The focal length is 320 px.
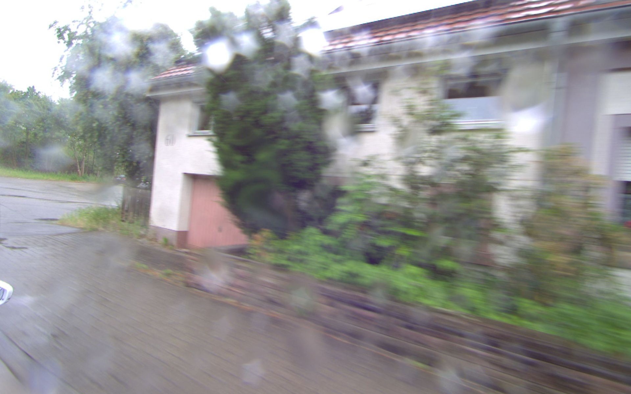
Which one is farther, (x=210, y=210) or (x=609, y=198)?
(x=210, y=210)

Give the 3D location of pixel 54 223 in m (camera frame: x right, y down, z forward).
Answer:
(-7.39, 0.47, 9.12)

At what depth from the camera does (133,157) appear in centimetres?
1018

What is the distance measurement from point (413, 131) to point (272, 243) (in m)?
2.54

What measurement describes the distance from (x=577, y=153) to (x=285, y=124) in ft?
11.6

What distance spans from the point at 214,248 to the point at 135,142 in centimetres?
429

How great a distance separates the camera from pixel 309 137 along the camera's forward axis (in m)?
4.38

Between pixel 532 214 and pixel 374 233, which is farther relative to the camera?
pixel 374 233

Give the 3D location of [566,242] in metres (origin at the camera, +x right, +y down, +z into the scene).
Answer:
(2.58, 0.36, 3.36)

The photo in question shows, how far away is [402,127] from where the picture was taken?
430 centimetres

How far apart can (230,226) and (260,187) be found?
3716 millimetres

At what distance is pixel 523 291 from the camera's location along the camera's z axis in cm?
357

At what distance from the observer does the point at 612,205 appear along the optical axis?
160 inches

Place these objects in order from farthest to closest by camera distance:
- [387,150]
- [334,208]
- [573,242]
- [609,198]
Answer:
[334,208]
[387,150]
[609,198]
[573,242]

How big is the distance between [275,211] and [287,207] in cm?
24

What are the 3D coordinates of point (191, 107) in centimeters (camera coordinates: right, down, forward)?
(-326, -245, 842)

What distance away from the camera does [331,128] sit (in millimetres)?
4938

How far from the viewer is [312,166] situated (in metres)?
4.74

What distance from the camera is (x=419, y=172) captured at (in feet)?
14.7

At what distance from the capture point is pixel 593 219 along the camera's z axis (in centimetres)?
323

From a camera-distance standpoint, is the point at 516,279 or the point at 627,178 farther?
the point at 627,178

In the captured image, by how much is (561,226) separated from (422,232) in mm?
1614

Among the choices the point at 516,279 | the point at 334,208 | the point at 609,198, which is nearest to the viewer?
the point at 516,279
